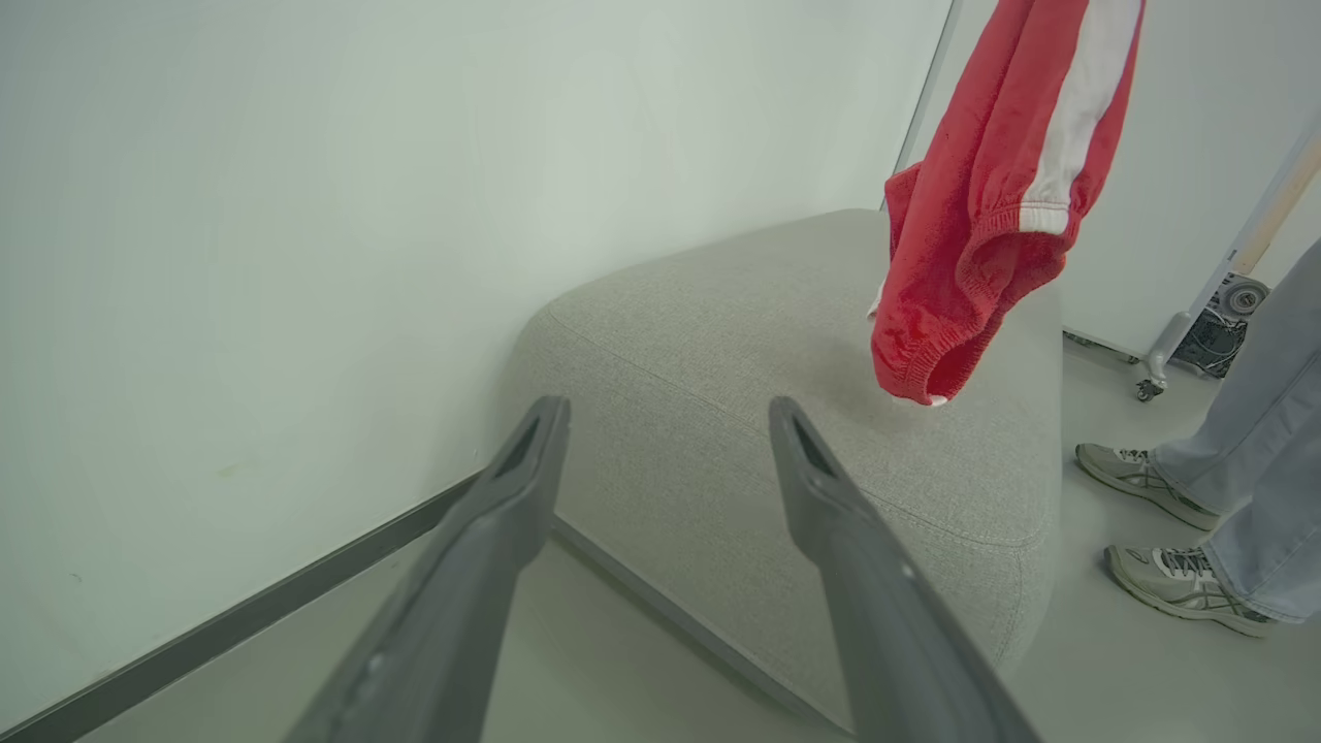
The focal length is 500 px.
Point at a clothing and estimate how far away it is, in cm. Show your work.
Pixel: (993, 199)
Edges: (927, 152), (1078, 227)
Span in pixels = sqrt((1078 - 927)**2 + (227 - 152)**2) = 169 px
Actual span ~ 10.6 cm
Distance = focal length * actual span / span in pixels = 500 * 10.6 / 169 = 31.4 cm
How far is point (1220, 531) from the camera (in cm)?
78.1
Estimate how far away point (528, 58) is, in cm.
47.6
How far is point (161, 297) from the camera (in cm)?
33.9
